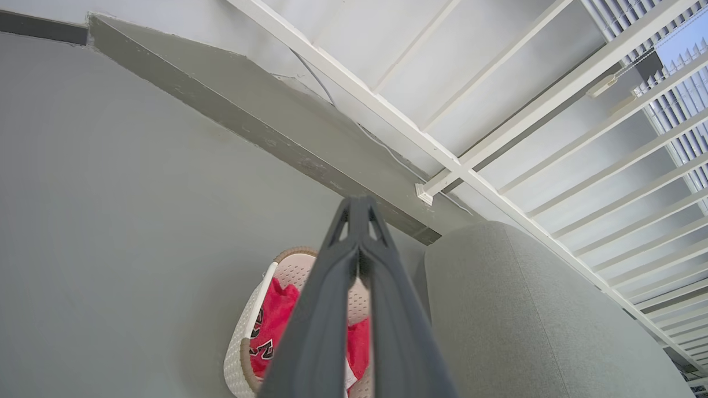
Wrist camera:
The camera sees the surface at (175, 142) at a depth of 59.3cm.
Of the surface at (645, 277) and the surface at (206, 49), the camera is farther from the surface at (645, 277).
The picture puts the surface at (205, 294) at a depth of 47.1cm.
